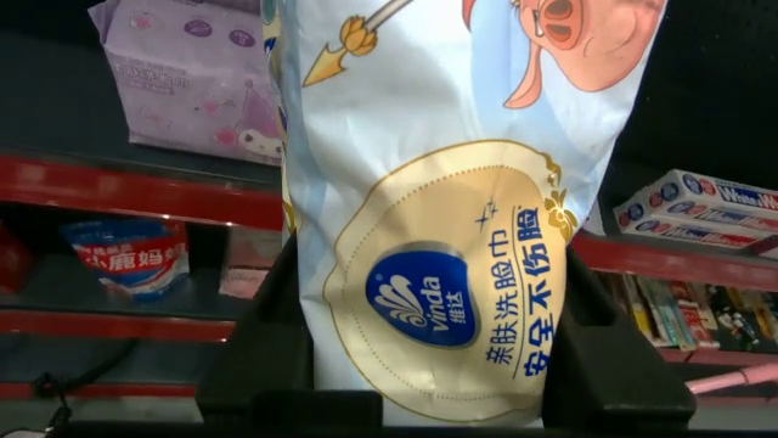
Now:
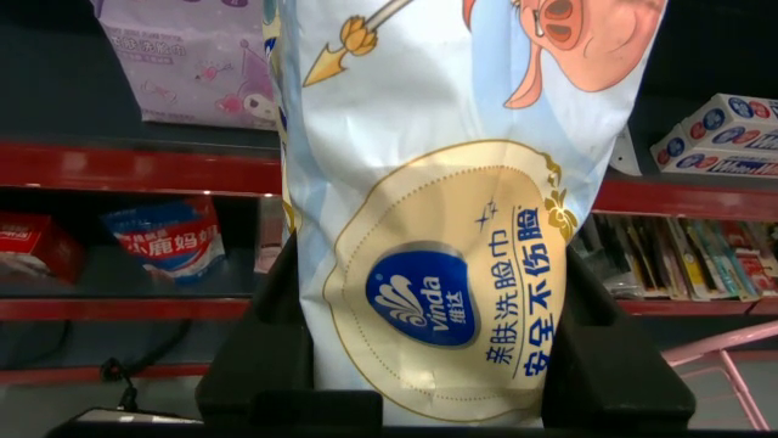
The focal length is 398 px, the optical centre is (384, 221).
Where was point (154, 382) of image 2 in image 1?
[91, 401]
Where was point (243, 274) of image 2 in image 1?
[206, 294]
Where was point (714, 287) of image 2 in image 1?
[658, 336]
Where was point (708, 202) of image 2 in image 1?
[660, 263]
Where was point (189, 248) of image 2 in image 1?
[152, 265]
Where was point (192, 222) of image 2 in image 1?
[160, 238]
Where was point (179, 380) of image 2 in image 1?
[119, 400]
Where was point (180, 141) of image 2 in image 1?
[167, 166]
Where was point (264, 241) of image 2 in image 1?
[232, 262]
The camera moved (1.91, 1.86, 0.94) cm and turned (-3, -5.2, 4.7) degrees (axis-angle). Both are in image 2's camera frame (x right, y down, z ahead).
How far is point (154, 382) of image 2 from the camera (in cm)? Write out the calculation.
Same point in image 1: (91, 401)
Lens distortion: small
Corrected for the turn = (91, 401) rotated by (3, 5.2, -4.7) degrees = (162, 387)
Disparity in x = 162 − 154 = 8 px, too small to triangulate
Depth by eye ≈ 97.0 cm
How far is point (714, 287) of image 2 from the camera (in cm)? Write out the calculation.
Same point in image 1: (658, 336)
Lens distortion: small
Corrected for the turn = (658, 336) rotated by (3, 5.2, -4.7) degrees = (719, 296)
Disparity in y = 296 − 287 = 9 px, too small to triangulate
Depth by eye ≈ 85.4 cm
